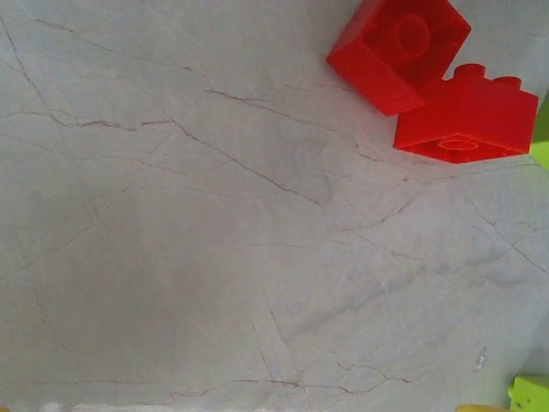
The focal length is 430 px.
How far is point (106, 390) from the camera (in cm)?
14.1
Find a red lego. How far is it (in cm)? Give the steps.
Location: (474, 118)
Endpoints: (426, 105), (532, 127)
Size in the image = √((532 − 426)² + (127 − 105)²) = 108 px
True size ≈ 3.5 cm
Distance = focal length × true size / size in the image = 430 × 3.5 / 108 = 13.9 cm
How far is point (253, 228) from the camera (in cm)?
15.0
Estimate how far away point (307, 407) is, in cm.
16.4
